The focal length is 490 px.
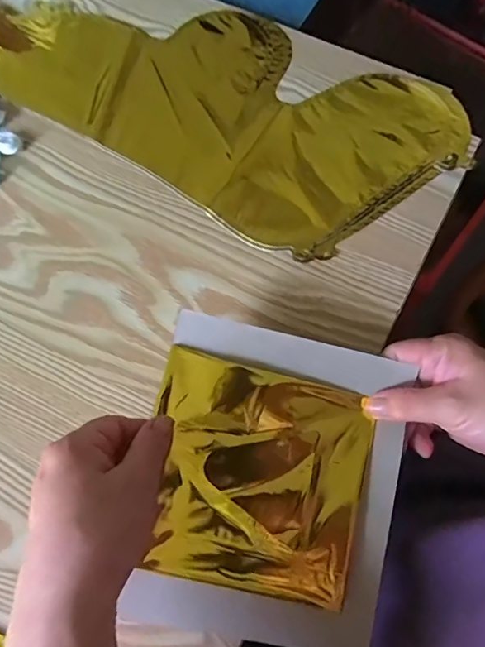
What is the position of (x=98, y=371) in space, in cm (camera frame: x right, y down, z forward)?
(-10.4, 3.6, 36.2)

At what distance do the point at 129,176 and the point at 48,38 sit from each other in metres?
0.19

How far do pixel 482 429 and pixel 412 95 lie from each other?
322 millimetres

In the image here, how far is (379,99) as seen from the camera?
1.493ft

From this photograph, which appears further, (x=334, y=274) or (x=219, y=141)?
(x=219, y=141)

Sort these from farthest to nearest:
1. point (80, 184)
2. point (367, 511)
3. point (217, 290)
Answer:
point (80, 184) → point (217, 290) → point (367, 511)

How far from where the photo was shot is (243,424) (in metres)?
0.31

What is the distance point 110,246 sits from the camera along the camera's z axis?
1.337ft

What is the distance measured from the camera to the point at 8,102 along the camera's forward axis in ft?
1.55

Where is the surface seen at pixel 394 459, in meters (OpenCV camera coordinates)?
(0.102, 0.091, 0.313)

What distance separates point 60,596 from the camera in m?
0.20

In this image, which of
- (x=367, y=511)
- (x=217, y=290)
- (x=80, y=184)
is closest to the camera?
(x=367, y=511)

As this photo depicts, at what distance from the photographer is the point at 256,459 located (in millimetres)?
304

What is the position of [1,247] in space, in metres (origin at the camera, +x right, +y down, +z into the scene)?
(-0.191, -0.058, 0.410)

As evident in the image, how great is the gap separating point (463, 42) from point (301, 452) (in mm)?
837

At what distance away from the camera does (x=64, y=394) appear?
0.36 metres

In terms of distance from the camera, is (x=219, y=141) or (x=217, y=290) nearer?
(x=217, y=290)

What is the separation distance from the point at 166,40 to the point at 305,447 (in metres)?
0.40

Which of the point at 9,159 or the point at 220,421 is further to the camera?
the point at 9,159

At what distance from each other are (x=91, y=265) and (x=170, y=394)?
14.5cm

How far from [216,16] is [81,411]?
0.40 m

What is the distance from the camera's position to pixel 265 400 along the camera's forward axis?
1.034ft

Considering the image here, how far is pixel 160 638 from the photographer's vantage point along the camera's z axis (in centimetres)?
28.1
